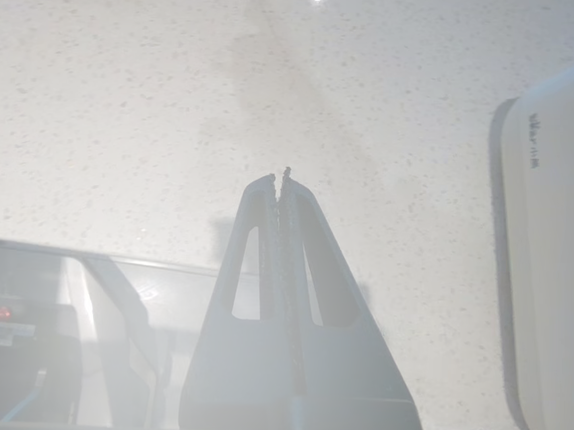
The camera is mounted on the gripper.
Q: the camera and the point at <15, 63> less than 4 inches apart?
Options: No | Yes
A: No
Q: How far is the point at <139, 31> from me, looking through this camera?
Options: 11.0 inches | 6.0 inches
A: 11.0 inches
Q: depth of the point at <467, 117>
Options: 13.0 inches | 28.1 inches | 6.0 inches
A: 13.0 inches
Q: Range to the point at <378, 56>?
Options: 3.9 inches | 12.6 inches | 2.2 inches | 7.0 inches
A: 12.6 inches
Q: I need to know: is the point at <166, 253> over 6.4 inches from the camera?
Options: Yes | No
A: Yes
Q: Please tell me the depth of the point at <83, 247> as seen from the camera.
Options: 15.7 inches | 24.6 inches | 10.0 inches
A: 10.0 inches
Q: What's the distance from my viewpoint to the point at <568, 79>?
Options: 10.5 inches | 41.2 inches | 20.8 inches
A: 10.5 inches
